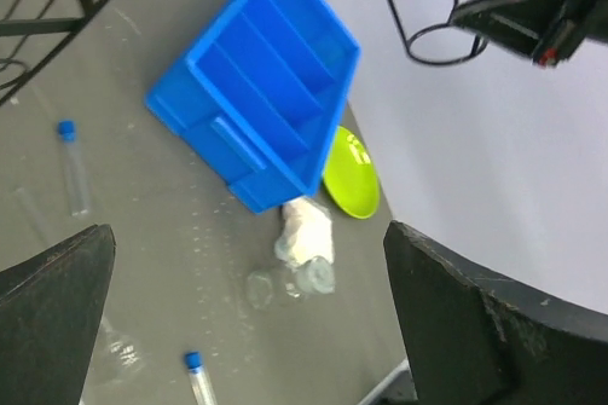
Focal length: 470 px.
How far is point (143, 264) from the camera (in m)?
0.434
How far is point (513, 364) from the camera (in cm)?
7.7
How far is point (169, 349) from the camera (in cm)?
42.2
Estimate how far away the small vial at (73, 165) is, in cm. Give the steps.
Real size ≈ 8.7 cm
Opposite edges: (66, 119), (81, 215)
Size in the image = √((81 - 66)² + (215 - 119)²) = 97 px
Depth = focal length × real size / size in the image = 470 × 8.7 / 97 = 42.2 cm
